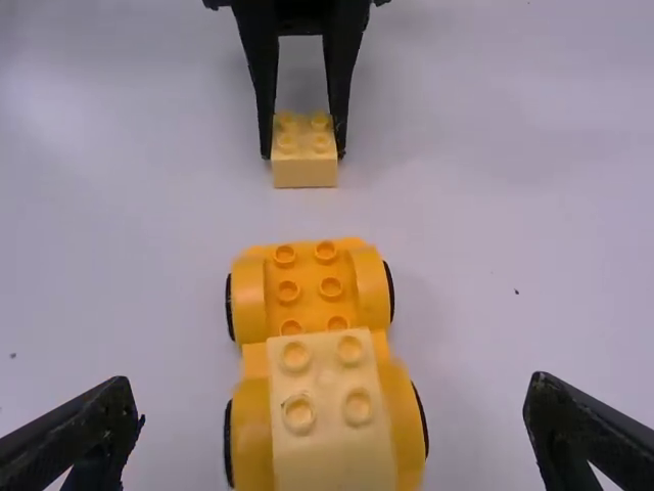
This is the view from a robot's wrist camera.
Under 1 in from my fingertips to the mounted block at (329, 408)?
Yes

